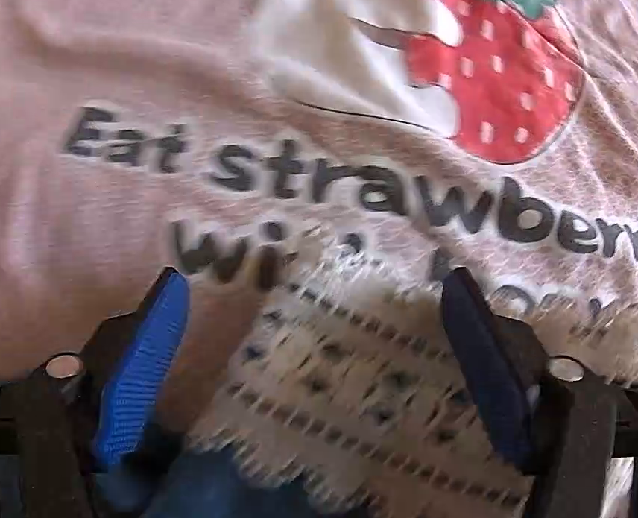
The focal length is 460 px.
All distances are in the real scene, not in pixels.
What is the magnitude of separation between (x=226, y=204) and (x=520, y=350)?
96 millimetres

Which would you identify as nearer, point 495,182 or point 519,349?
point 519,349

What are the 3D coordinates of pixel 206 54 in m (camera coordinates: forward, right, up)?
(0.158, -0.043, 0.076)

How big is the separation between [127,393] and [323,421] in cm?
5.2

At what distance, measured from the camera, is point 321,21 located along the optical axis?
163 mm

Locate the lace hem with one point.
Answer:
(371, 405)

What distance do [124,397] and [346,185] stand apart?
0.092 meters

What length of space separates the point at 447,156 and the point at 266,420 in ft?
0.320

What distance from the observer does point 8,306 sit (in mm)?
136

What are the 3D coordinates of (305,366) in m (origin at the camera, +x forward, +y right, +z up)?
(0.119, -0.003, -0.028)

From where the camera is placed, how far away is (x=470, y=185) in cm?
14.1

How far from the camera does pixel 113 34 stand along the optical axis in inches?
6.38

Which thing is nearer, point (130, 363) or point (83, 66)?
point (130, 363)

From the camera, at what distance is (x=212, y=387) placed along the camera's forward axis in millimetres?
129

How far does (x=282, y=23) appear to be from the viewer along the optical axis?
16.4 cm

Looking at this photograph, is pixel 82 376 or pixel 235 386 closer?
pixel 82 376

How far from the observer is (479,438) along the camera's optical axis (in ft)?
0.357

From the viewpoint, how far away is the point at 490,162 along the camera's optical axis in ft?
0.473
